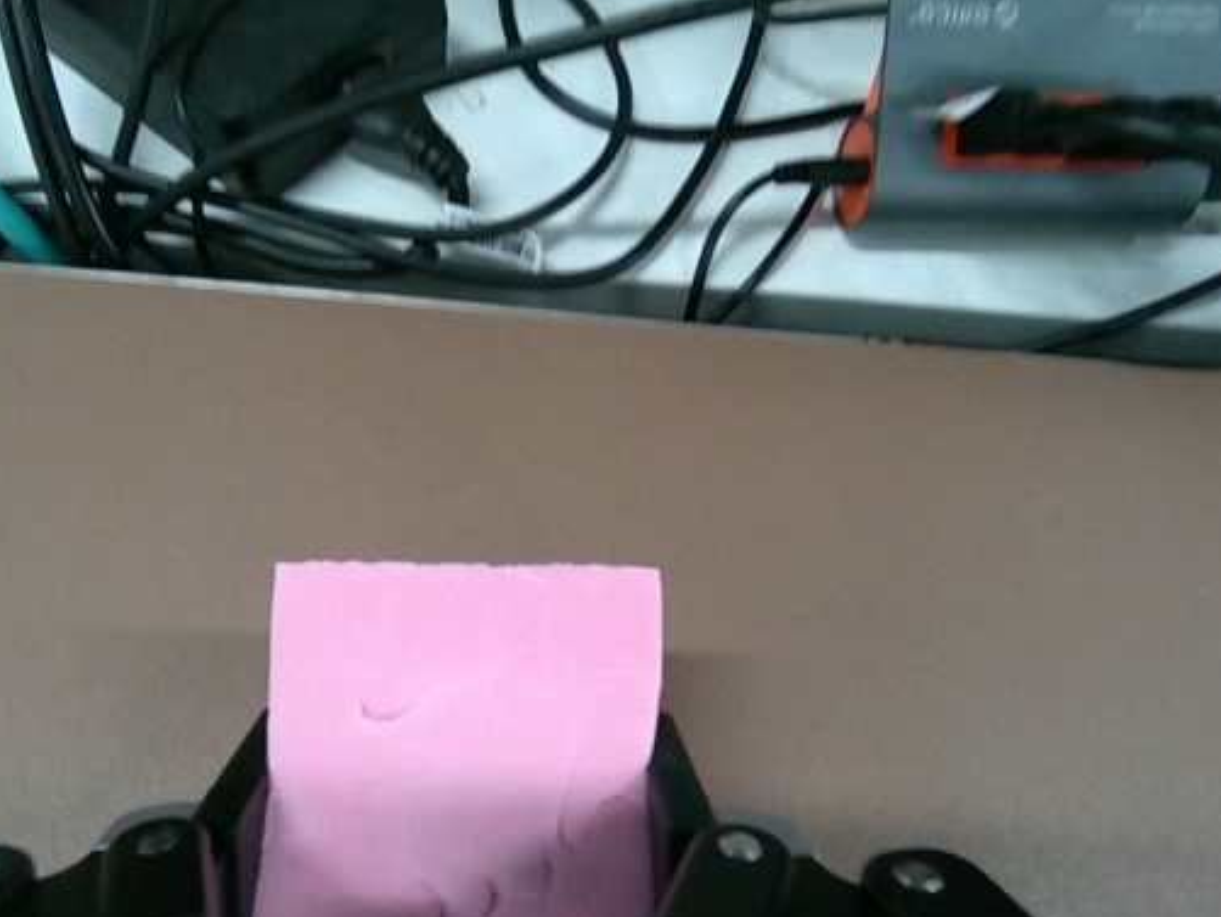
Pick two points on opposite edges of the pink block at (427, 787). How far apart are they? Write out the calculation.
Real size ≈ 5.4 cm
Opposite edges: (273, 781), (644, 797)
Size in pixels = √((644 − 273)² + (797 − 781)²) = 371 px
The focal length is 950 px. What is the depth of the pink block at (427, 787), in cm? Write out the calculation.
Depth = focal length × real size ÷ size in pixels = 950 × 5.4 ÷ 371 = 13.8 cm
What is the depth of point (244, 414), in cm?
22.8
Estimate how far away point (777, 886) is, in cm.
10.8
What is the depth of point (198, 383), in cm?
23.1
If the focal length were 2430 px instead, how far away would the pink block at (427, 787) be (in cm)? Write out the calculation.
Depth = focal length × real size ÷ size in pixels = 2430 × 5.4 ÷ 371 = 35.4 cm
